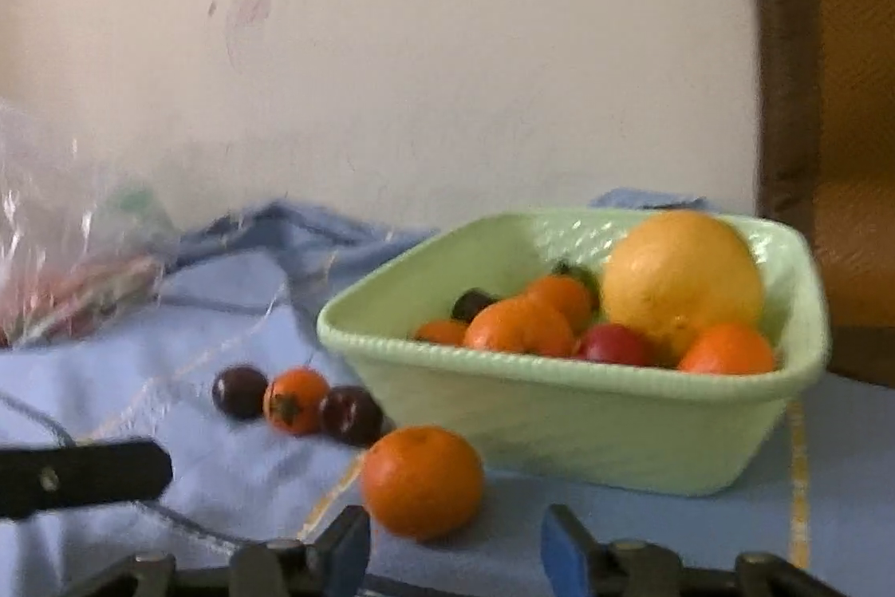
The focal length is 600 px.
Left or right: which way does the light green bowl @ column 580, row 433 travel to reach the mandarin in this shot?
left
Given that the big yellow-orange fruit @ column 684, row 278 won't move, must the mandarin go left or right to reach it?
right
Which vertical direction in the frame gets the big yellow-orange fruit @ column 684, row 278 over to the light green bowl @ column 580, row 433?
down
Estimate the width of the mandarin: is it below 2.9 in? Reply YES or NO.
YES
